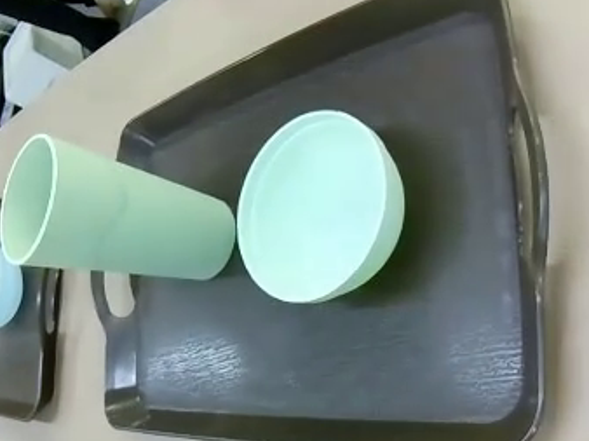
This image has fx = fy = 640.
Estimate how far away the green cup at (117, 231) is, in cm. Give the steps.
Real size ≈ 7.4 cm
Edge pixels: (114, 272), (123, 164)
Size in the image = √((123 - 114)² + (272 - 164)²) = 108 px
Distance = focal length · real size / size in the image = 640 · 7.4 / 108 = 43.9 cm
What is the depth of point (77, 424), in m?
0.642
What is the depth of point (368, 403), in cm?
38.2
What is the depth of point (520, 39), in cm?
33.2
